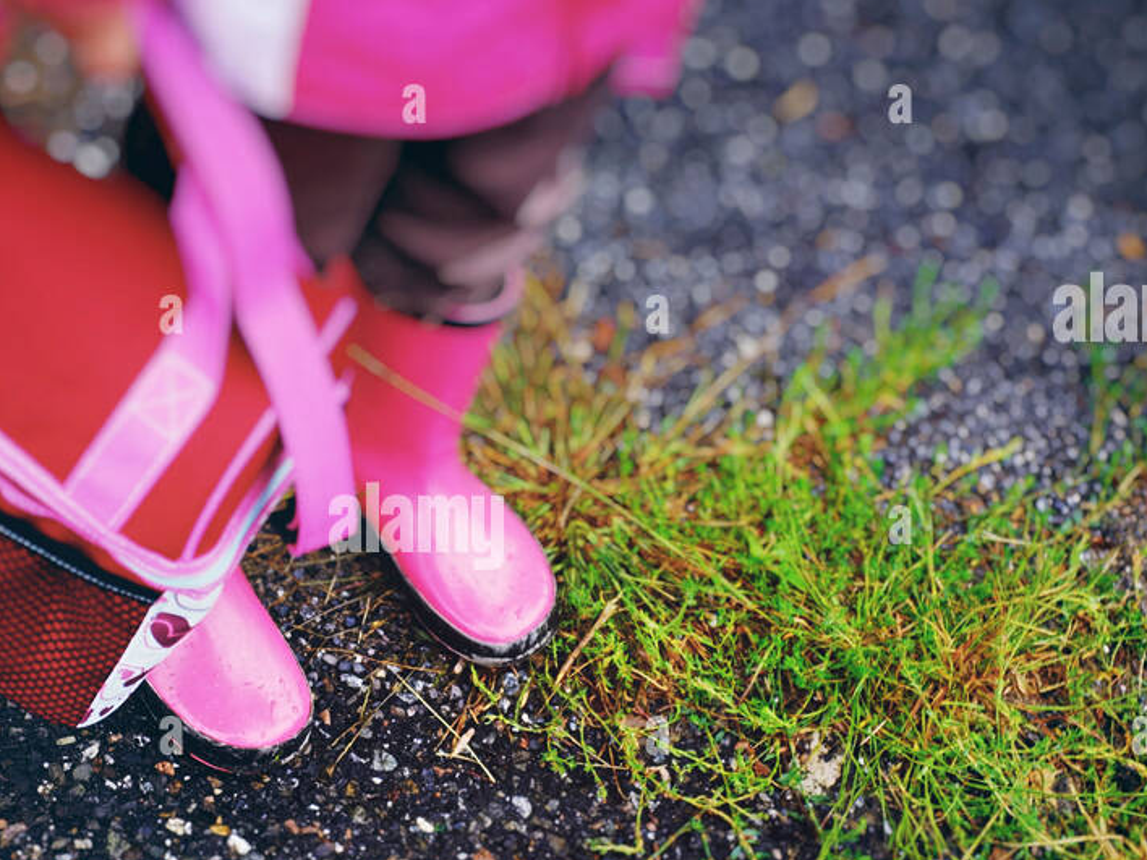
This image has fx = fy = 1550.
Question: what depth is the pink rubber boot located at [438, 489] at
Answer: 30.5 inches.

